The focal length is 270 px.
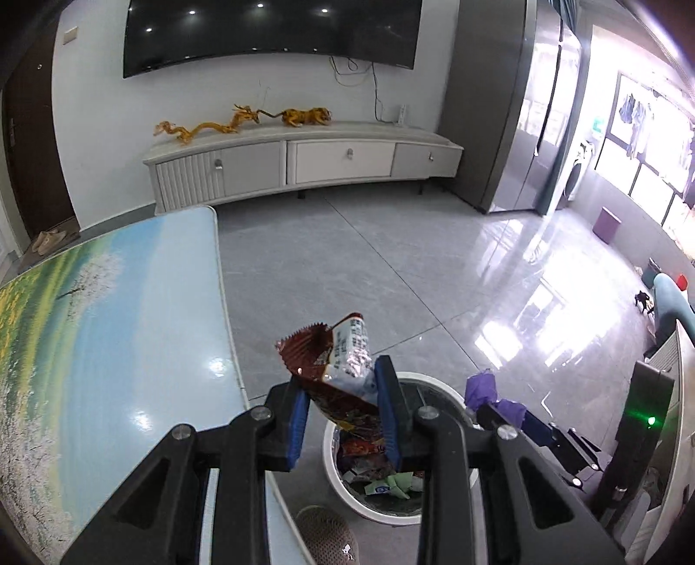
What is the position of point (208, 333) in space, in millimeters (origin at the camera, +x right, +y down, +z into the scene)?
(-116, 34, 207)

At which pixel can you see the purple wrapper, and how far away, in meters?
[487, 387], 0.192 meters

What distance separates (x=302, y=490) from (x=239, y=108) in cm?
144.2

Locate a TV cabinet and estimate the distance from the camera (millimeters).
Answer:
(304,161), 1151 millimeters

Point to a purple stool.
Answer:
(608, 224)

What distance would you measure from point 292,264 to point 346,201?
62.7 centimetres

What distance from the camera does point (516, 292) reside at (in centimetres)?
105.0

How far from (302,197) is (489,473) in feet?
4.861

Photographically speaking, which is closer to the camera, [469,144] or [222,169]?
[222,169]

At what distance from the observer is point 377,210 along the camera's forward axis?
1393 mm

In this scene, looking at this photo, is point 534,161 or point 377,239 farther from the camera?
point 534,161

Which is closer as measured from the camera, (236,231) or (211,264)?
(211,264)

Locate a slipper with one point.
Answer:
[326, 535]

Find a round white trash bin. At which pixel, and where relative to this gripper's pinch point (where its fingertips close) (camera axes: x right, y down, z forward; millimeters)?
[452,398], offset (181, 140, 264)

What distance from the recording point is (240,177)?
1.045 metres

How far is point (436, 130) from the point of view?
165.2 centimetres

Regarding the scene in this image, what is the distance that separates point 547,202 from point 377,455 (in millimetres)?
2518

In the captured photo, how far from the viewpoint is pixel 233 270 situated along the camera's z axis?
0.943 m

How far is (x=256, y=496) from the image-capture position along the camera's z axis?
4.6 cm

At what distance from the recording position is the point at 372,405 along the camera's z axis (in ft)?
0.334

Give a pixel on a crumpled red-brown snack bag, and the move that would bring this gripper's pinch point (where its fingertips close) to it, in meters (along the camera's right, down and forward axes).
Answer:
[339, 361], offset (-0.001, -0.008, -0.027)

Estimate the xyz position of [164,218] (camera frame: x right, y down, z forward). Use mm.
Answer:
(-272, -114, 328)

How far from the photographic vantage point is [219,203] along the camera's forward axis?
3.552 ft
